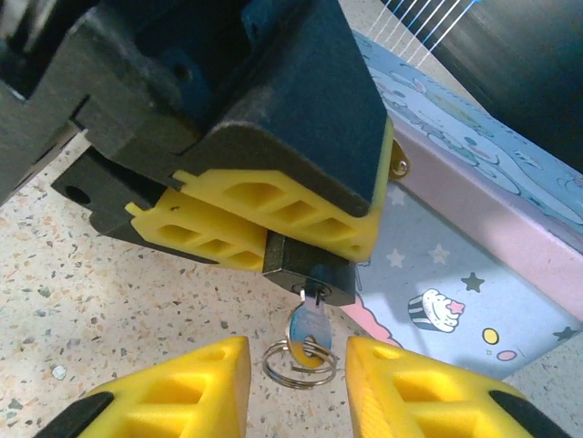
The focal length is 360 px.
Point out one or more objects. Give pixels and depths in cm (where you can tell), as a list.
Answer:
- silvery split ring (299, 374)
- small dark metal padlock (310, 274): 9.2 cm
- speckled beige tabletop (82, 274): 14.1 cm
- thin grey metal key (308, 321): 9.5 cm

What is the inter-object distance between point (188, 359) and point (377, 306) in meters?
0.089

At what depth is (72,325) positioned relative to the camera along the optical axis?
13.0 cm

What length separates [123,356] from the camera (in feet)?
0.436

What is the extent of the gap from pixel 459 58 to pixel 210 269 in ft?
1.825

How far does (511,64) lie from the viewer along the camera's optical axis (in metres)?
0.509

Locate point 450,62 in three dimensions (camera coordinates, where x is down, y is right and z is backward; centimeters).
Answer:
(-25.3, 24.9, -55.9)

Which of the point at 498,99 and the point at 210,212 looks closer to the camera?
the point at 210,212

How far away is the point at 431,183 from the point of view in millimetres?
114

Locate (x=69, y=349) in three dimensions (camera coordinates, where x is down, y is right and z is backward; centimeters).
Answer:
(4.5, -8.0, -12.6)

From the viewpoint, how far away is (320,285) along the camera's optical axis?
9.5 cm

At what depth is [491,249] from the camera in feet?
0.362

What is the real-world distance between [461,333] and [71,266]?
0.493 feet

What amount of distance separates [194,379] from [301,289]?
37 mm

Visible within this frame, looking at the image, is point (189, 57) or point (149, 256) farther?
point (149, 256)

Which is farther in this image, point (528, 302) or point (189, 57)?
point (528, 302)

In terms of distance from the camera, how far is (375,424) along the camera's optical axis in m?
0.062

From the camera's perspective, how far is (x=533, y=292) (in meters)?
0.106
